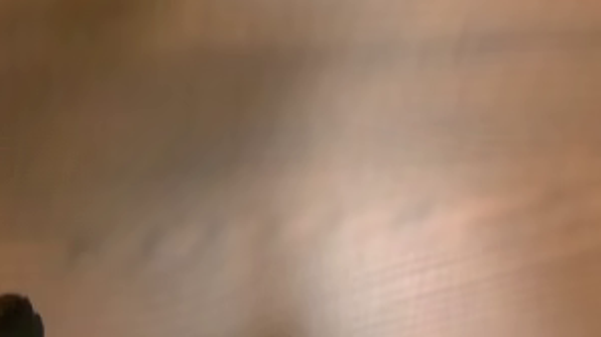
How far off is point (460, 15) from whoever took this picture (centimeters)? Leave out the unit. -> 31.0
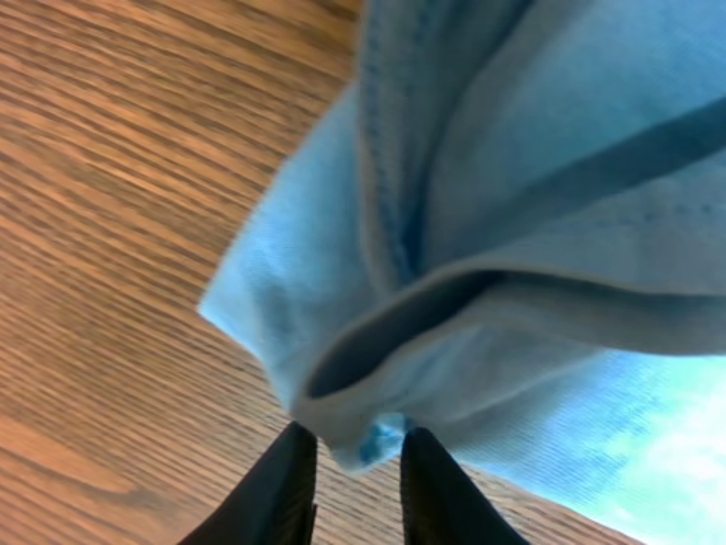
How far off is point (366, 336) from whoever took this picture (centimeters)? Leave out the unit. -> 10.3
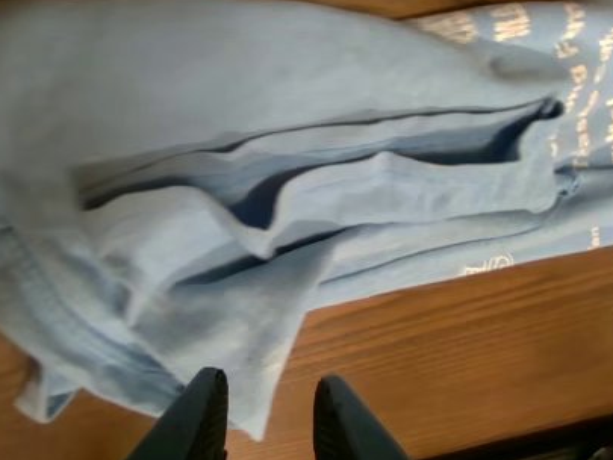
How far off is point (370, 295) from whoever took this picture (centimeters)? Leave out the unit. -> 25.6
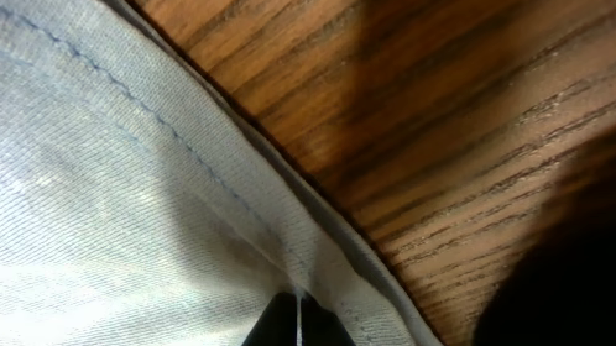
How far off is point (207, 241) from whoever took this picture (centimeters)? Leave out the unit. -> 8.5
